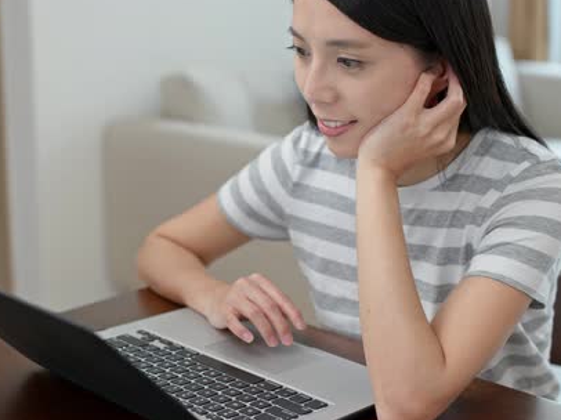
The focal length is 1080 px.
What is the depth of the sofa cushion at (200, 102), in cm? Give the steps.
Opposite edges: (159, 88), (253, 103)
Physical span ≈ 28.6 cm
Span in the image = √((253 − 159)² + (103 − 88)²) = 95 px
Depth = focal length × physical span / span in the image = 1080 × 28.6 / 95 = 325.1 cm
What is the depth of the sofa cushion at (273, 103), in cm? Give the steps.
Opposite edges: (276, 70), (276, 136)
Physical span ≈ 21.2 cm
Span in the image = 136 − 70 = 66 px
Depth = focal length × physical span / span in the image = 1080 × 21.2 / 66 = 346.9 cm
